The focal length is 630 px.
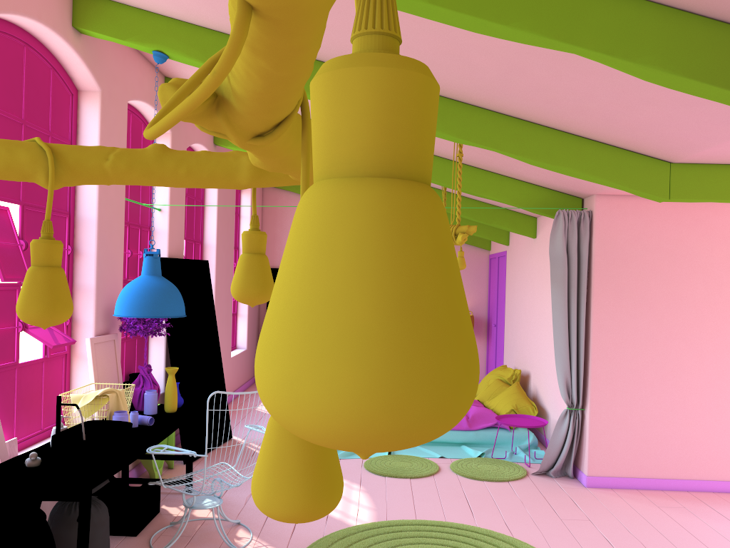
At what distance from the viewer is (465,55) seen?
3.79 meters

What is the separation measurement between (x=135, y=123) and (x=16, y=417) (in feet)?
10.8

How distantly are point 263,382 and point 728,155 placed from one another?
4.89 meters

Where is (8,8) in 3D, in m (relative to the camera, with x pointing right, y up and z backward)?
(-2.22, 1.69, -3.94)

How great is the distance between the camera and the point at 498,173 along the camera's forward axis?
21.9 feet

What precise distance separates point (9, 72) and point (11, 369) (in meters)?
2.06

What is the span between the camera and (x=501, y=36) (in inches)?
109

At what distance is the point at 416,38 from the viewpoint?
3.76 meters

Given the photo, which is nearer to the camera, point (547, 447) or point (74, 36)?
point (74, 36)

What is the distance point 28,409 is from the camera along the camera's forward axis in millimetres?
4698

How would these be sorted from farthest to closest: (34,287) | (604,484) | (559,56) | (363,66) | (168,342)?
(168,342) > (604,484) > (559,56) > (34,287) > (363,66)

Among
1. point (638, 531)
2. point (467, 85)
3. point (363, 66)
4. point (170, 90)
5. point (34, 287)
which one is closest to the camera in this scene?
point (363, 66)

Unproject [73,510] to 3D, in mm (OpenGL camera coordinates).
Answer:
(-1889, -1486, -4102)

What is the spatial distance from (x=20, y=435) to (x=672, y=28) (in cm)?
478

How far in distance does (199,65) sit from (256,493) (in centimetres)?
465

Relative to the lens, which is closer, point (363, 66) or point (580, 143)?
point (363, 66)

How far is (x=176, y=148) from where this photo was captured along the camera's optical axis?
23.6ft

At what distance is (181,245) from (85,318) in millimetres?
2336

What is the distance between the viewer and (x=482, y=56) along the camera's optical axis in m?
3.73

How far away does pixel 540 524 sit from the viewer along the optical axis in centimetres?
532

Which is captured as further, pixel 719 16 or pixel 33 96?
pixel 33 96

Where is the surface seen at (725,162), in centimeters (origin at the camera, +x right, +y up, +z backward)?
(260, 86, -456)

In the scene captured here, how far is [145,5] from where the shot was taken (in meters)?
4.61
